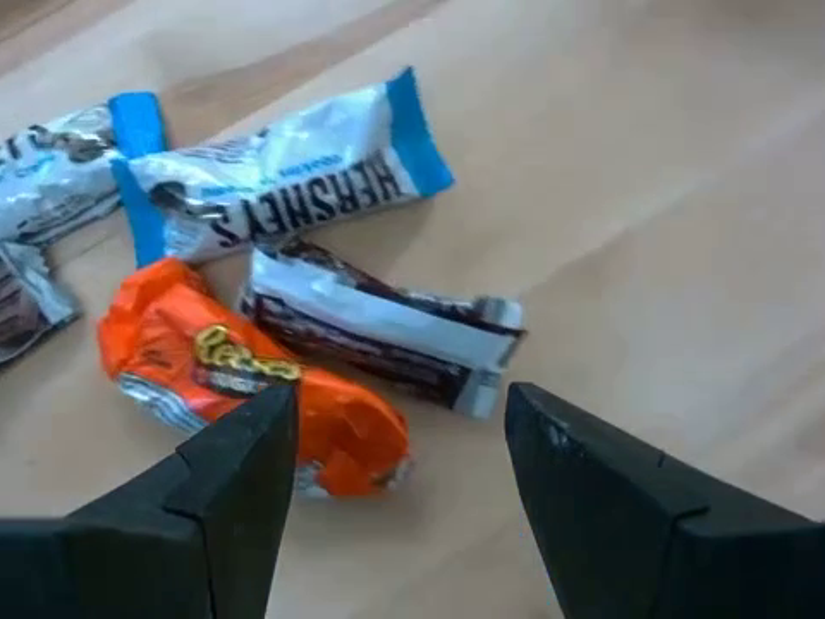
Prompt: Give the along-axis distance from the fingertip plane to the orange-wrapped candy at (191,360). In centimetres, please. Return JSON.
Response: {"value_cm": 2.8}

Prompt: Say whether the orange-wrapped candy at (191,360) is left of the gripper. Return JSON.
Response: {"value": true}

